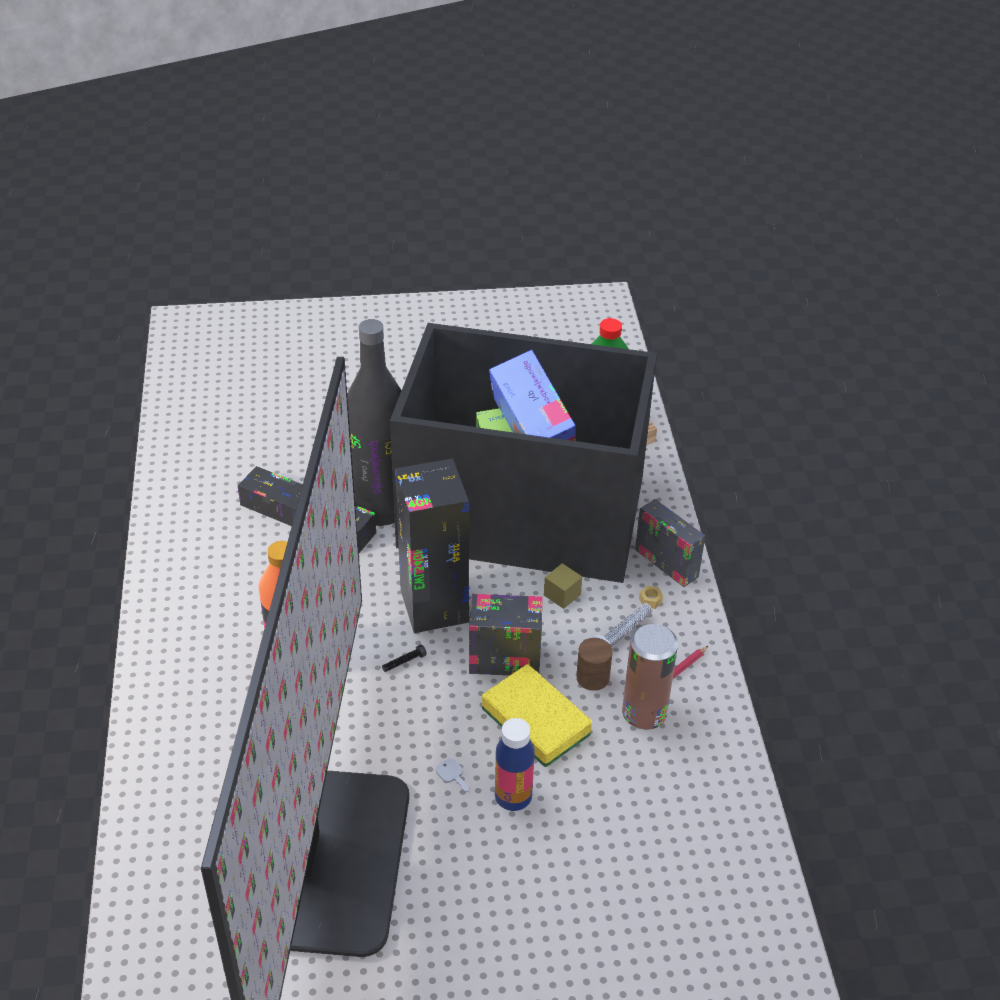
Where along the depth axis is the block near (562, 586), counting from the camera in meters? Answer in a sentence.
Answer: Its depth is about 1.82 m.
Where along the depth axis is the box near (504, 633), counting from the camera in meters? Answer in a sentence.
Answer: Its depth is about 1.70 m.
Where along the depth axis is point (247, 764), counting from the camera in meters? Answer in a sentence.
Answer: Its depth is about 1.13 m.
